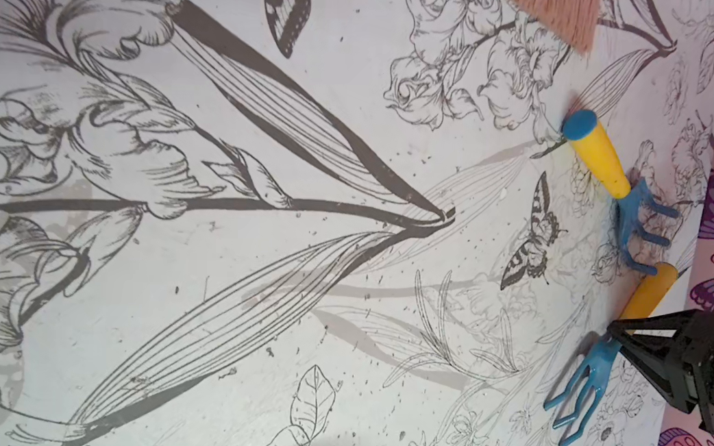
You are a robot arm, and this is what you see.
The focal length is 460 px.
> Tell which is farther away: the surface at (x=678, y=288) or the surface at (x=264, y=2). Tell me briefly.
I think the surface at (x=678, y=288).
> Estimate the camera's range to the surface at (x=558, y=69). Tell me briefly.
343 mm or so.
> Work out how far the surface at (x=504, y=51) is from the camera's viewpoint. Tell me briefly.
It's 305 mm away.
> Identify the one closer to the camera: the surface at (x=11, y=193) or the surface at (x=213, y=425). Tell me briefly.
The surface at (x=11, y=193) is in front.
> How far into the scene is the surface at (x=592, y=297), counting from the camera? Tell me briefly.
Around 420 mm.
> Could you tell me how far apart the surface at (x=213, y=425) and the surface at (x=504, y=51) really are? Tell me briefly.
It comes to 270 mm.
